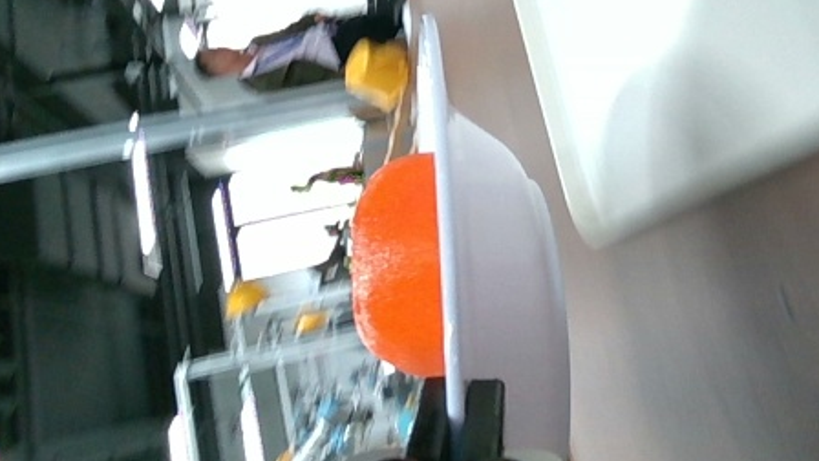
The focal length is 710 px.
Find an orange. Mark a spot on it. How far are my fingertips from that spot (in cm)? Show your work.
Where the fingertips would meet: pixel (464, 414), depth ~ 16.4 cm
Orange: pixel (393, 222), depth ~ 20.4 cm
Ahead = object depth - fingertip depth = 20.4 - 16.4 = 4.0 cm
Right of the fingertips ~ -2.3 cm
Down from the fingertips ~ -4.1 cm
Distance = sqrt(ahead**2 + right**2 + down**2) = sqrt(4.0**2 + (-2.3)**2 + (-4.1)**2) = 6.2 cm
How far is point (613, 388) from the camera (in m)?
0.47
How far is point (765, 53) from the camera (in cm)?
22.2
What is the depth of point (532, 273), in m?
0.18
